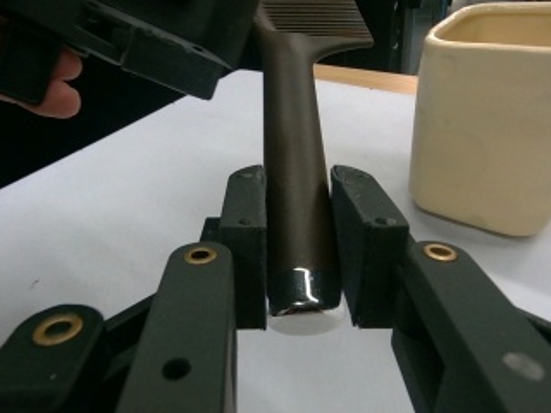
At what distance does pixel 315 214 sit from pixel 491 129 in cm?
14.3

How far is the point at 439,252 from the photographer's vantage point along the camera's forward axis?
0.072 metres

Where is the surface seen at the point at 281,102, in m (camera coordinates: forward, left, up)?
(0.106, -0.002, 0.030)

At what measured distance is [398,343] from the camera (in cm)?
7.5

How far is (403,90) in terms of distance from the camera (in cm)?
44.6

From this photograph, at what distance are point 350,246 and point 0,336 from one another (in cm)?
22.6

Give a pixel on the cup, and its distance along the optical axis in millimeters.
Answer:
[510, 121], 178 millimeters

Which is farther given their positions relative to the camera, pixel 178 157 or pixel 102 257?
pixel 178 157

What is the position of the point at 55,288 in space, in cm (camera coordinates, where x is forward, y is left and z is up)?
(23.4, 13.9, -5.2)

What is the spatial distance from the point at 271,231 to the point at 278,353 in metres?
0.116

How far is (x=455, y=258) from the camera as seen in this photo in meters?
0.069

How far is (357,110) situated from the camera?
0.381m

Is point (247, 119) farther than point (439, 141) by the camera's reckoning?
Yes

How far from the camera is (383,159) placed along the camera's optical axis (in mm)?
305

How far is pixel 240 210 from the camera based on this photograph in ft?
0.245

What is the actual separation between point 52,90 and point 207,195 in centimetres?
15.6

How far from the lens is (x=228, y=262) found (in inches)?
2.59

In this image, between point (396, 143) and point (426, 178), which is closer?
point (426, 178)
